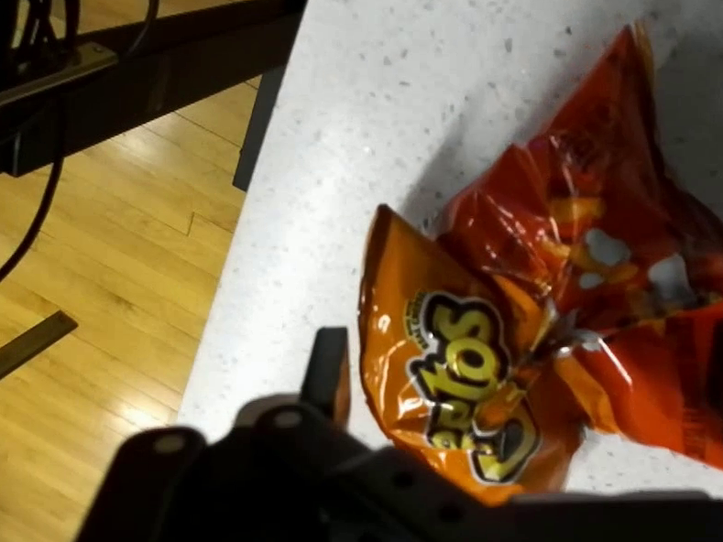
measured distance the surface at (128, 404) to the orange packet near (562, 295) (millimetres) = 1659
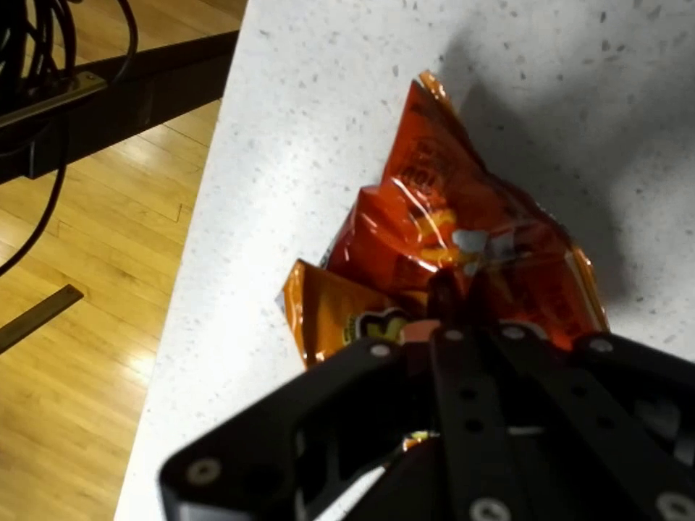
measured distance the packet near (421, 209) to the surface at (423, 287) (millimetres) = 23
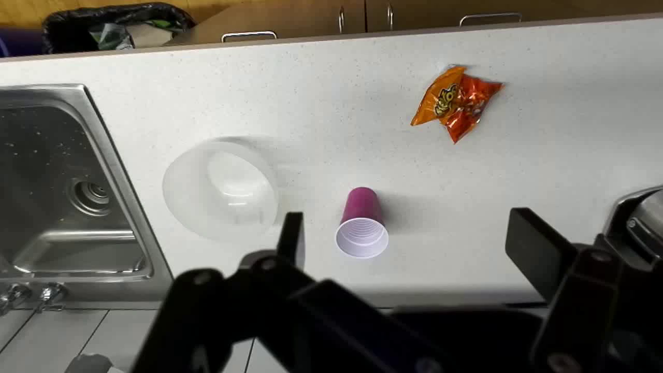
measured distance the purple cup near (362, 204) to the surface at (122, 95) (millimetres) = 455
